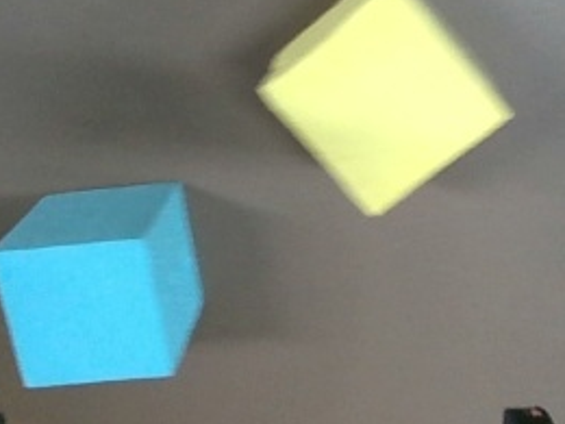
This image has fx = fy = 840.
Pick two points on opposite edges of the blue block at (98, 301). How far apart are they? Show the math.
Actual size ≈ 7.8 cm
Edge pixels: (85, 191), (108, 379)
Size in the image = √((108 − 85)² + (379 − 191)²) = 189 px
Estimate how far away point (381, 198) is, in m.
0.29
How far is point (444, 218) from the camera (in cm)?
35.7
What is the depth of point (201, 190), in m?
0.36
